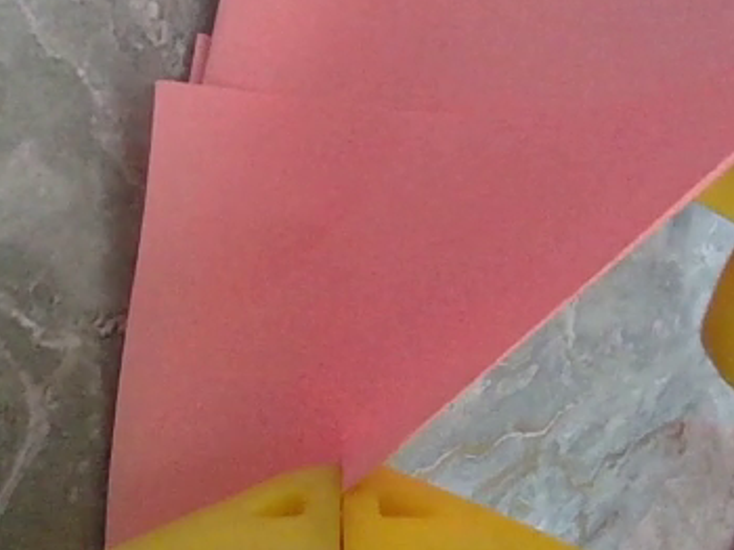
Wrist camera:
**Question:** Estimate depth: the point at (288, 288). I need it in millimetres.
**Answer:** 91 millimetres

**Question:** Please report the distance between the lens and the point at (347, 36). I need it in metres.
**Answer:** 0.09 metres

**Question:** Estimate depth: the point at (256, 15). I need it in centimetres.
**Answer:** 9 centimetres

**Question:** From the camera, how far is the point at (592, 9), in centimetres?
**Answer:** 8 centimetres

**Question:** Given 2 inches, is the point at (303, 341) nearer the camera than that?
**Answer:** no

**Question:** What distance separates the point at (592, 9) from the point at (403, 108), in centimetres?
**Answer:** 2 centimetres

